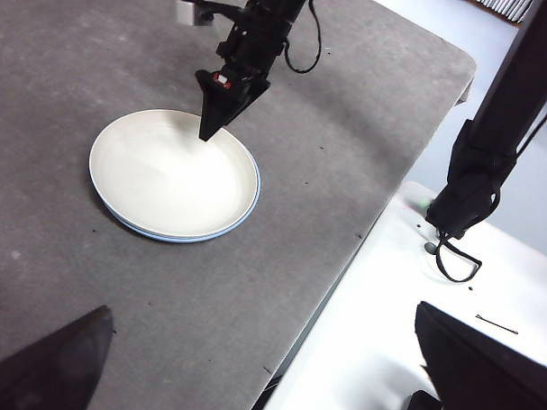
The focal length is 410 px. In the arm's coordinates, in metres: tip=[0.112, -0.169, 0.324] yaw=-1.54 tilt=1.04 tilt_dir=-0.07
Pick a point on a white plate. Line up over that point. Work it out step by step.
White plate: at (175, 186)
Where the gripper would land: below the picture
Error right in the picture ≈ -0.072 m
Error up in the picture ≈ 0.305 m
Picture right, in the arm's axes = (cos(yaw), sin(yaw)) = (cos(-1.54), sin(-1.54)) = (0.031, -1.000)
Picture up, in the arm's axes = (-sin(yaw), cos(yaw)) = (1.000, 0.031)
Move = error right × picture right + error up × picture up = -0.072 × (0.031, -1.000) + 0.305 × (1.000, 0.031) = (0.303, 0.081) m
New position = tip + move = (0.112, -0.169) + (0.303, 0.081) = (0.415, -0.088) m
Length of the move = √(0.303² + 0.081²) = 0.314 m
Already lined up (within 0.02 m)? 0.314 ≥ 0.02, so no
